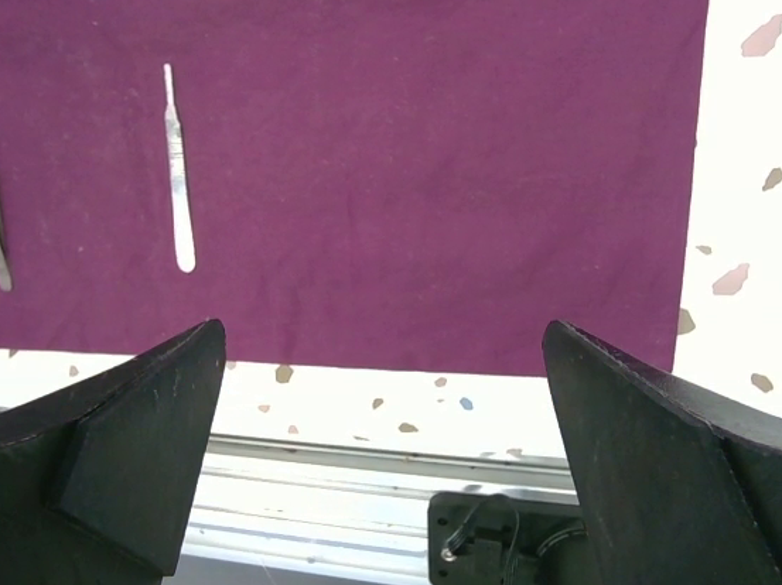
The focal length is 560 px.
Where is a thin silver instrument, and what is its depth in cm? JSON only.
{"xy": [184, 243], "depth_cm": 35.0}
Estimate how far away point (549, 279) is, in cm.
30.7
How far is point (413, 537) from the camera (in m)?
0.371
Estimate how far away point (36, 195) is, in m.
0.364
